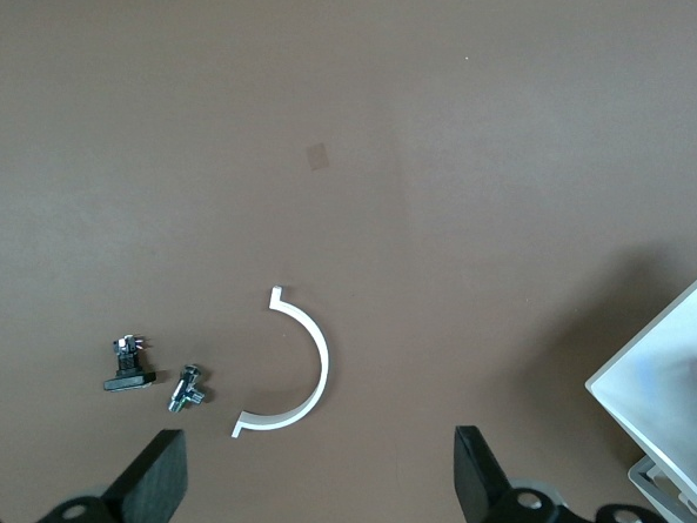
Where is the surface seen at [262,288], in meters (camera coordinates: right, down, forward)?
(-0.106, 0.034, 0.567)

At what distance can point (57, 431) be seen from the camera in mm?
582

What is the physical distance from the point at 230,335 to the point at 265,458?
0.166 meters

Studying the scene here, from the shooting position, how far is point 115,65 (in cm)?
54.9

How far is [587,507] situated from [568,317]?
25.1 centimetres

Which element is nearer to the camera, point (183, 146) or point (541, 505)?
point (541, 505)

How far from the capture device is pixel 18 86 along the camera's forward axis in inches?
21.72

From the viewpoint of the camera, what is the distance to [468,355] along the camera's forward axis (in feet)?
1.872

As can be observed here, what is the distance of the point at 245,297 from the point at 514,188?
1.175ft

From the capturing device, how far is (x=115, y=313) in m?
0.571

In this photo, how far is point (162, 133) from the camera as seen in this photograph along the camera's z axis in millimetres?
554

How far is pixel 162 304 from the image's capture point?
0.570 m

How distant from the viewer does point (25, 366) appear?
576 millimetres

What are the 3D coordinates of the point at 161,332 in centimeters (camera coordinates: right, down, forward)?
(-23.5, 8.9, 57.2)

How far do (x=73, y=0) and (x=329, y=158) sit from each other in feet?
1.172

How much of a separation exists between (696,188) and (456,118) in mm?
308

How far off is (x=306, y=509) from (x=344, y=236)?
0.357m

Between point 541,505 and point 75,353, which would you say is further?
point 75,353

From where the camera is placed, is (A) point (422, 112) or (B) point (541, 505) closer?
(B) point (541, 505)

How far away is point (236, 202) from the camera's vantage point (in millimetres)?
560

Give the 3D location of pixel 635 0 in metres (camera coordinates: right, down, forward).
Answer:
(0.342, -0.311, 0.539)
